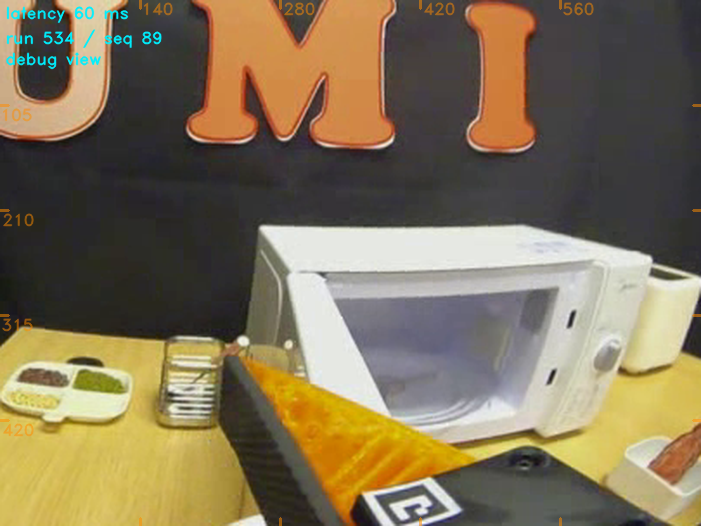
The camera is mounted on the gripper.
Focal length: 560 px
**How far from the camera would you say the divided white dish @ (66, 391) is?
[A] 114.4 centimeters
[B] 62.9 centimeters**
B

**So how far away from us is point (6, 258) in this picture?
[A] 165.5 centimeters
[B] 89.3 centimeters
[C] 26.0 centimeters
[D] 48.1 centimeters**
B

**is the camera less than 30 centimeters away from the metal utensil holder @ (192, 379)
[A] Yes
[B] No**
B

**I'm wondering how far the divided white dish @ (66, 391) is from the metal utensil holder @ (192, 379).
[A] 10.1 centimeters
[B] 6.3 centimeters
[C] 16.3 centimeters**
C

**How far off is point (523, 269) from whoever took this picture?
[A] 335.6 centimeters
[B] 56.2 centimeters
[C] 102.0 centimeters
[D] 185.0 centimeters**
B

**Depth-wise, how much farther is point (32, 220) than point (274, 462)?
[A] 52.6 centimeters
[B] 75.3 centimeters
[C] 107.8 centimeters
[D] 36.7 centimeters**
B

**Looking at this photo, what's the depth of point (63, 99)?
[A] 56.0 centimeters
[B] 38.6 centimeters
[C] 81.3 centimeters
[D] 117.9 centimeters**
C

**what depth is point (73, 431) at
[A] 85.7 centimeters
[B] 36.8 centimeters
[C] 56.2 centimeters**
C

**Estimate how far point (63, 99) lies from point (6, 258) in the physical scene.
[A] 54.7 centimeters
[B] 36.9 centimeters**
B

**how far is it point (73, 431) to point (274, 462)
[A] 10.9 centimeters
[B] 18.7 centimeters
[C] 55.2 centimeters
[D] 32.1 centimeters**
C

